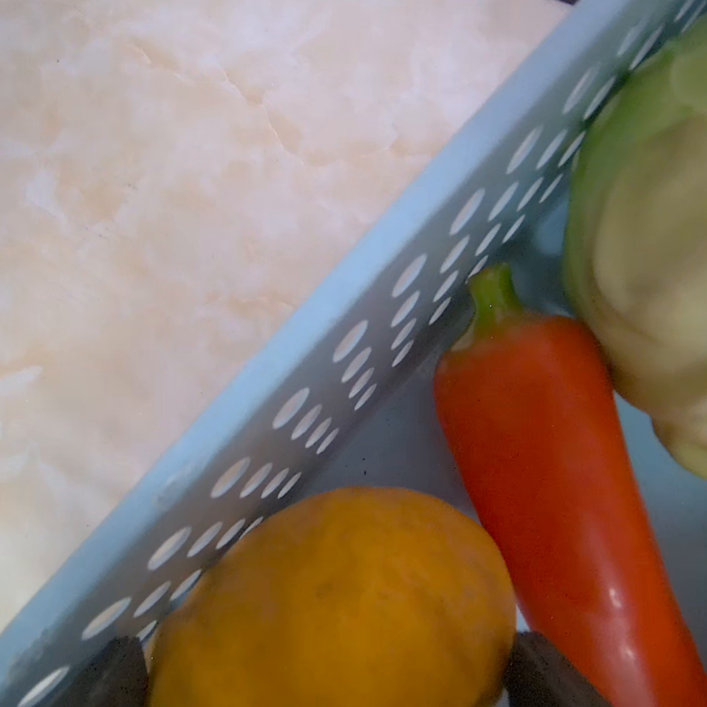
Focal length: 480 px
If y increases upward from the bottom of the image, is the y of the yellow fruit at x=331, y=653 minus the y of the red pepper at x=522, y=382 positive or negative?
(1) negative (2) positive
(1) negative
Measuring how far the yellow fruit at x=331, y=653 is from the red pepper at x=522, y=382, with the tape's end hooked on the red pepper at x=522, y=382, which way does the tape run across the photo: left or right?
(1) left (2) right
(1) left
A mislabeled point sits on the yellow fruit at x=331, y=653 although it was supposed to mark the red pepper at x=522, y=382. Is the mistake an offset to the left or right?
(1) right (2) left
(2) left
